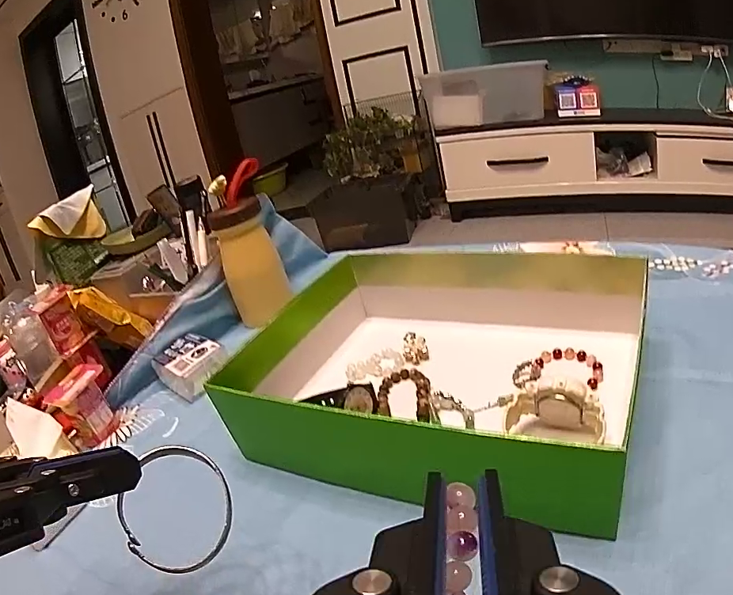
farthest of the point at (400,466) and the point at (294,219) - The point at (294,219)
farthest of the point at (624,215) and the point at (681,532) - The point at (624,215)
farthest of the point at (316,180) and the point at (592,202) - The point at (316,180)
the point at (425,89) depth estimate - 178 centimeters
